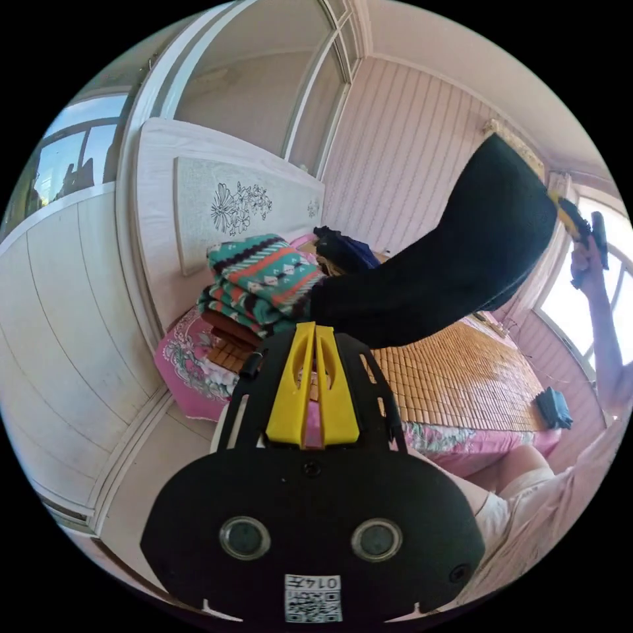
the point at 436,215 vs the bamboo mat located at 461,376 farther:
point at 436,215
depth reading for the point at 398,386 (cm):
51.8
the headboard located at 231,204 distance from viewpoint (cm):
56.9
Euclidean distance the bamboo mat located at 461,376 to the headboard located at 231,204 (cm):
116.1
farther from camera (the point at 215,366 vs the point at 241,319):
point at 215,366
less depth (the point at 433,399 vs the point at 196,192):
point at 196,192
